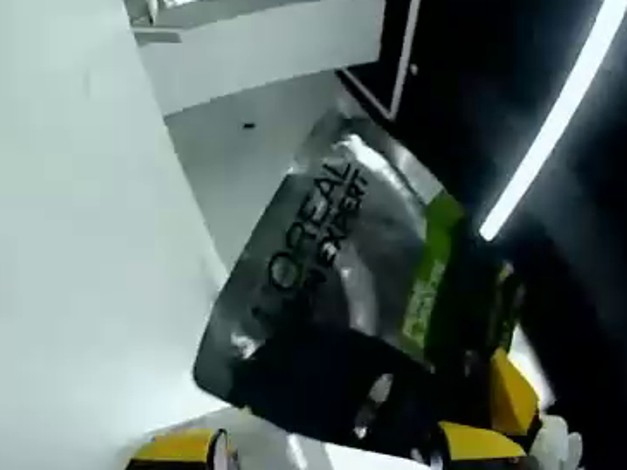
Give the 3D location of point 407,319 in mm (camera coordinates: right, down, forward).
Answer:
(39, 34, 144)

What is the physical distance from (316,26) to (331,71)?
1.362 meters

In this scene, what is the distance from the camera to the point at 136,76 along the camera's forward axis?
0.789 m

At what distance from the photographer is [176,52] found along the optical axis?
2.462m

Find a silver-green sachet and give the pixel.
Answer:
(347, 302)

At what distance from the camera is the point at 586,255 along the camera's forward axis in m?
1.997

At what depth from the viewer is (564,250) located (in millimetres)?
2189

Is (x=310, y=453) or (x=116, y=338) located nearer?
(x=116, y=338)

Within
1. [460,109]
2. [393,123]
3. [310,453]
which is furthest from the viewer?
[393,123]

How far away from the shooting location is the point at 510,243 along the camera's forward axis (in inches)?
106.87

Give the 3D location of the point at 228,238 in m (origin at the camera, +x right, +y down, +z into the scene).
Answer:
(-0.699, 0.023, 2.945)

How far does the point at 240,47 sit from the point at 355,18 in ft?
3.484

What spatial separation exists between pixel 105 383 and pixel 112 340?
0.179 feet

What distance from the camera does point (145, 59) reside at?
2396 mm

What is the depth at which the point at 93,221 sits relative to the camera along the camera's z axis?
0.317 meters

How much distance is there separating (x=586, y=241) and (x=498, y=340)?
2524 millimetres

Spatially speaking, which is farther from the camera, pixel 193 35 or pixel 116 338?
pixel 193 35

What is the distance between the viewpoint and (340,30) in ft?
9.529
